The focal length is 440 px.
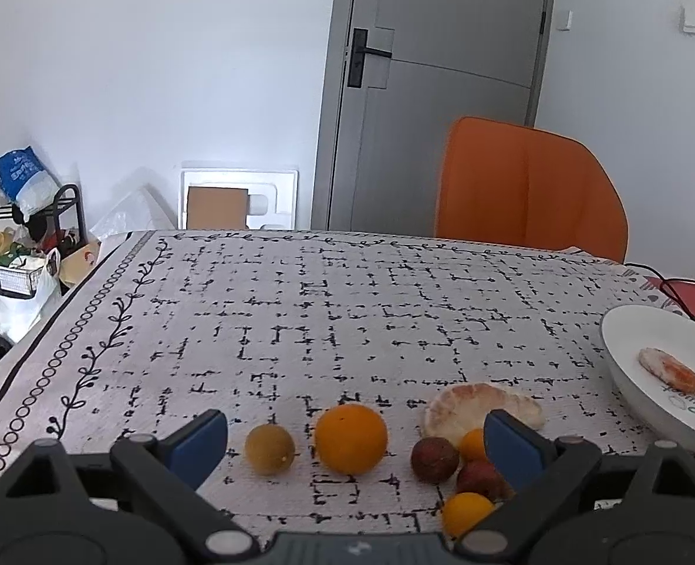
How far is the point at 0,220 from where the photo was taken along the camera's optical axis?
1.364 metres

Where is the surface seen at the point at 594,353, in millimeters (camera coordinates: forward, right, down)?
(342, 221, 61)

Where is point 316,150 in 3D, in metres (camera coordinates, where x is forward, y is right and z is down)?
(1.622, -0.119, -0.506)

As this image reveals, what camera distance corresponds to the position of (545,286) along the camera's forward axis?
44.6cm

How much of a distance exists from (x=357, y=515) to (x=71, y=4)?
1.925 m

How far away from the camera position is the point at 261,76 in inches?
58.24

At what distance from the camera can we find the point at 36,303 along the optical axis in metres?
1.258

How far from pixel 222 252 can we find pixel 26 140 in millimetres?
1661

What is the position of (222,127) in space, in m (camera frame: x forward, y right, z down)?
(1.546, -0.476, -0.592)

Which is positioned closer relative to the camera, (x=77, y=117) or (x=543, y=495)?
(x=543, y=495)

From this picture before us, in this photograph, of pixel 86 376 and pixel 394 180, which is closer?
pixel 86 376

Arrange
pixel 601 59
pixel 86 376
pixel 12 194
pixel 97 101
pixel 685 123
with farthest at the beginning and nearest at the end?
pixel 97 101, pixel 12 194, pixel 601 59, pixel 685 123, pixel 86 376

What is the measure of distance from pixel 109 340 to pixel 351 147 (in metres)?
1.464

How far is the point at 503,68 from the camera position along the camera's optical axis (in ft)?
5.045

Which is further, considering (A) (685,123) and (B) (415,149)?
(B) (415,149)

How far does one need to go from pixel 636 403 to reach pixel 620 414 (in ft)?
0.077

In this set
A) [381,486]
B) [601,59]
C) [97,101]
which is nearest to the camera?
[381,486]

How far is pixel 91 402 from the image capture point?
22.8cm

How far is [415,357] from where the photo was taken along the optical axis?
30.6 cm

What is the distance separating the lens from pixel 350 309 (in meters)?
0.362

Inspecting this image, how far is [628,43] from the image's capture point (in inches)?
40.26

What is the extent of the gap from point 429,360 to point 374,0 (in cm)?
154.1

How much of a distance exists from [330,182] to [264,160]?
10.65 inches
